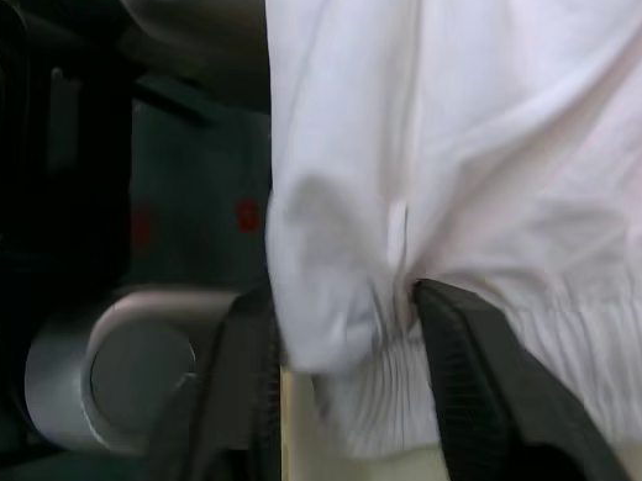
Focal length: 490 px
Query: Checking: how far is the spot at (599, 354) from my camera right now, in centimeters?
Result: about 8.9 cm
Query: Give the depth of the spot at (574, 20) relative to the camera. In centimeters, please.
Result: about 9.2 cm
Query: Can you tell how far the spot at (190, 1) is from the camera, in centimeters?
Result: about 28.8 cm
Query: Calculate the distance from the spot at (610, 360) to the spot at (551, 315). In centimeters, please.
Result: about 1.2 cm
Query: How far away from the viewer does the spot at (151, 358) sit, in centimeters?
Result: about 25.7 cm
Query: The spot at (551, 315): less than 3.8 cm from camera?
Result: no
